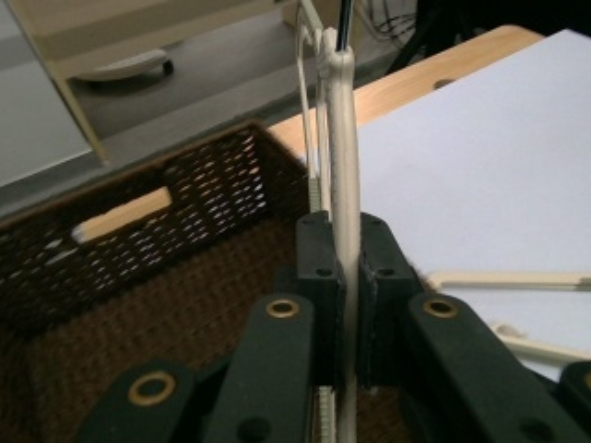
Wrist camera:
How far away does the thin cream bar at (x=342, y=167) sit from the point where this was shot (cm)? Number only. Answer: 8.6
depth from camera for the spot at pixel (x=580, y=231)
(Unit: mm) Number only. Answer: 393
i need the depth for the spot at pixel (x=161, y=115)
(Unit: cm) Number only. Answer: 163.1
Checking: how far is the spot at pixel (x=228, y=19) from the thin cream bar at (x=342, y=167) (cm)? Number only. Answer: 154.2
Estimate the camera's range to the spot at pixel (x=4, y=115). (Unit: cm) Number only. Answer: 117.1
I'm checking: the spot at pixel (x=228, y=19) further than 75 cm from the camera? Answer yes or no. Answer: Yes.
